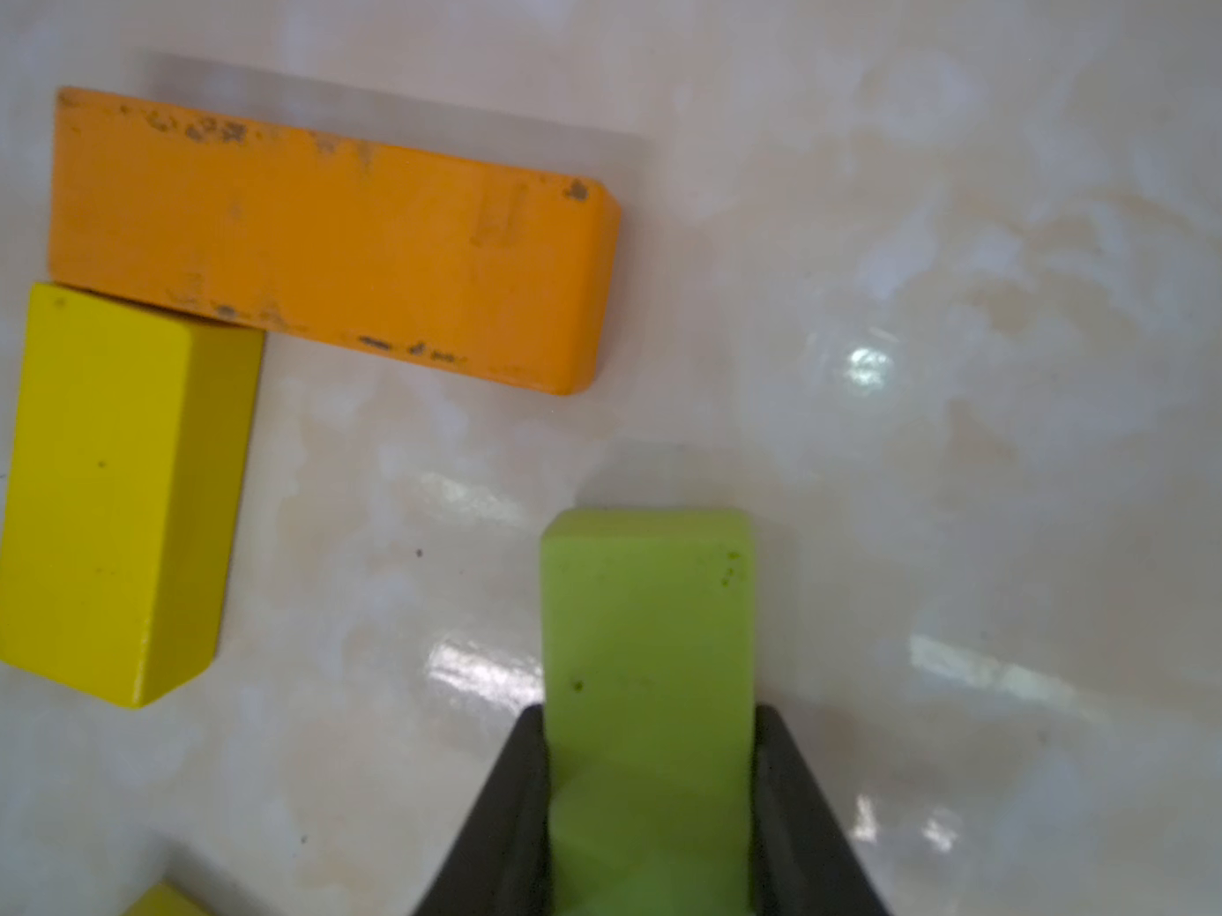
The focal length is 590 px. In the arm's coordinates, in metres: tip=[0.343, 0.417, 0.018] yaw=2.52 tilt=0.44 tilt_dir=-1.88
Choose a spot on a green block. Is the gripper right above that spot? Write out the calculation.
Green block: at (650, 618)
Going straight down, the gripper lands at: (671, 755)
Gap right in the image ≈ -0.001 m
Gap up in the image ≈ 0.026 m
Image right, in the arm's axes = (cos(yaw), sin(yaw)) = (cos(2.52), sin(2.52)) = (-0.813, 0.582)
Image up, in the arm's axes = (-sin(yaw), cos(yaw)) = (-0.582, -0.813)
Move = gap right · image right + gap up · image up = -0.001 · (-0.813, 0.582) + 0.026 · (-0.582, -0.813) = (-0.014, -0.022) m
New position = tip + move = (0.343, 0.417) + (-0.014, -0.022) = (0.329, 0.395) m
Distance to move = √((-0.014)² + (-0.022)²) = 0.026 m
Lined up (within 0.02 m)? 0.026 ≥ 0.02, so no
